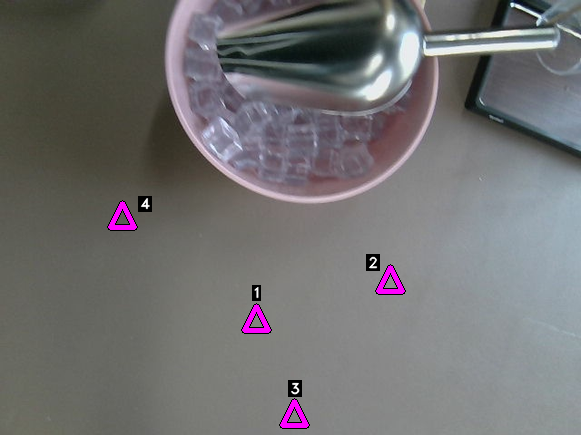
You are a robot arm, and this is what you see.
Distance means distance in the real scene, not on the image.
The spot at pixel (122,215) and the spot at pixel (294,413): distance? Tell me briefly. Around 0.243 m.
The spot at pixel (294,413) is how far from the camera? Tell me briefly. Somewhere near 0.396 m.
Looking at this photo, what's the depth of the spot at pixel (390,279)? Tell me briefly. Looks like 0.416 m.
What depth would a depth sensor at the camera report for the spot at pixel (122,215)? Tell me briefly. Estimated at 0.368 m.
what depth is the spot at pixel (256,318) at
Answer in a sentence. Its depth is about 0.390 m.
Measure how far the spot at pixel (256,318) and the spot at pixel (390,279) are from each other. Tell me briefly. Best guess: 0.137 m.
